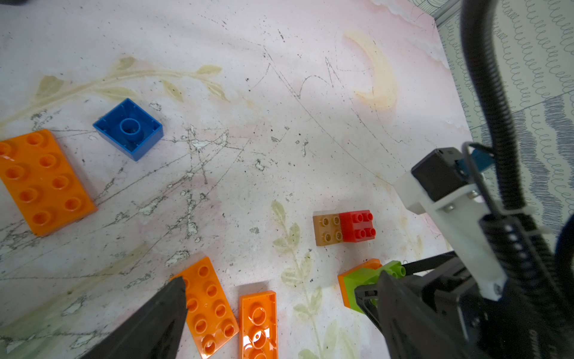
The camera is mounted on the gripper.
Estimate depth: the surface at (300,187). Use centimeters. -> I'd estimate 23.9 cm.
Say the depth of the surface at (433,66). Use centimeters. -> I'd say 49.9 cm.
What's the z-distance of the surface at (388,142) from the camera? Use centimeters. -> Roughly 34.0 cm.
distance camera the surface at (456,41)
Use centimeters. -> That's 59.5 cm.
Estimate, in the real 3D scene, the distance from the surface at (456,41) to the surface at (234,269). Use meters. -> The distance is about 0.828 m.
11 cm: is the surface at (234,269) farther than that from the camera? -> yep
